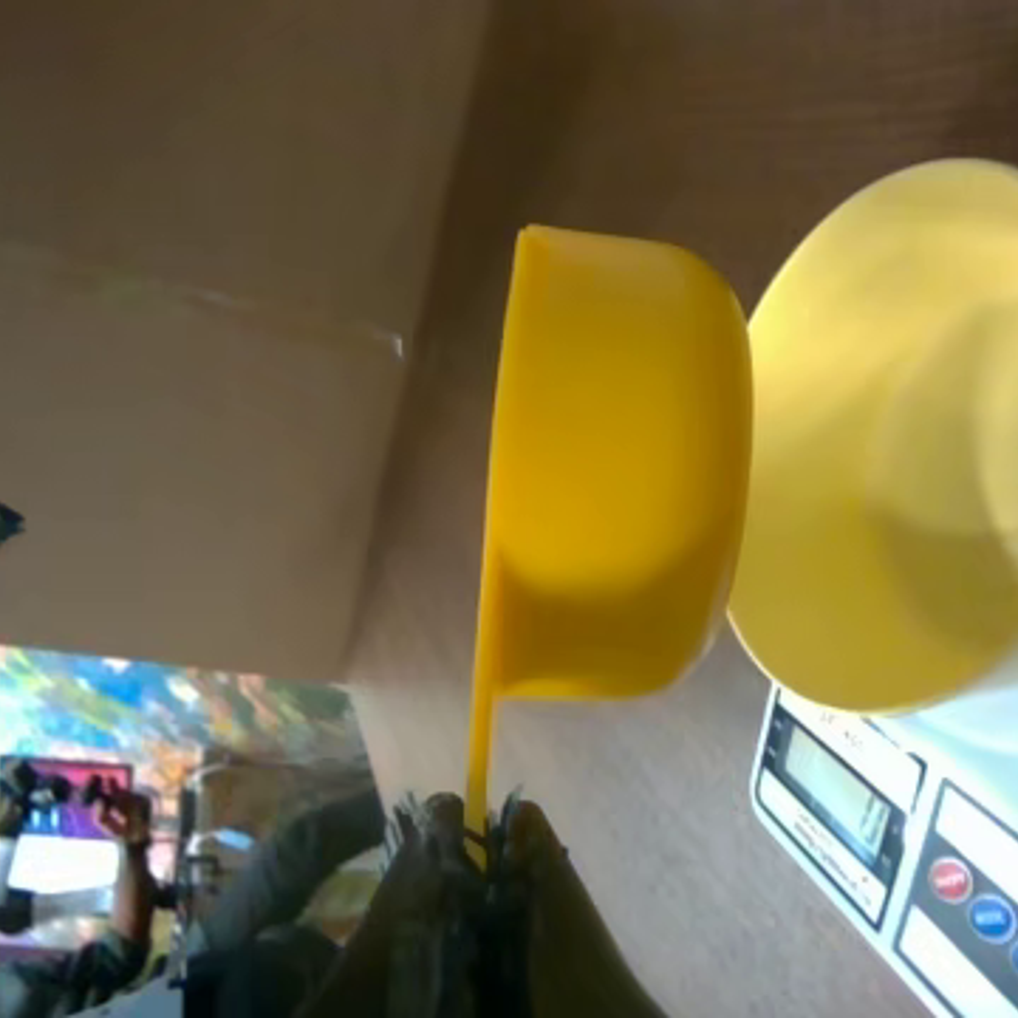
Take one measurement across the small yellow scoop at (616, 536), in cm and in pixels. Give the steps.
True size ≈ 2.9 cm
Edges: (488, 526), (736, 546)
Apparent size = √((736 − 488)² + (546 − 526)²) = 249 px
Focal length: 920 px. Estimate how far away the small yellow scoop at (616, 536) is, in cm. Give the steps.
Distance from the camera = focal length × true size / apparent size = 920 × 2.9 / 249 = 10.7 cm
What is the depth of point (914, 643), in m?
0.221
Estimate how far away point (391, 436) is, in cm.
101.1
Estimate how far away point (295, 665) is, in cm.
105.9
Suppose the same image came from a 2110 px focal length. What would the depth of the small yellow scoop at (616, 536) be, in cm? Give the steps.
Distance from the camera = focal length × true size / apparent size = 2110 × 2.9 / 249 = 24.6 cm
